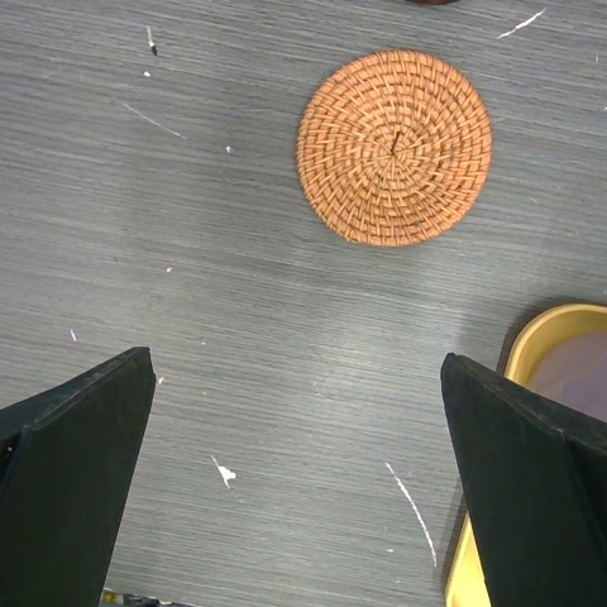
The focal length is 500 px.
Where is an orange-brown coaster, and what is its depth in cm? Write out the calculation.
Pixel: (395, 135)
Edges: (297, 148), (491, 148)
Span in the image = 491 − 297 = 194 px
Actual span ≈ 9.8 cm
Distance from the camera = focal length × actual span / span in the image = 500 × 9.8 / 194 = 25.3 cm
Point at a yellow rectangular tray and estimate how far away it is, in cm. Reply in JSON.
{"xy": [560, 323], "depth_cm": 26.4}
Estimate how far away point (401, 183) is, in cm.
25.6
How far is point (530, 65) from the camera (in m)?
0.247
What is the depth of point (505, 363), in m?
0.280
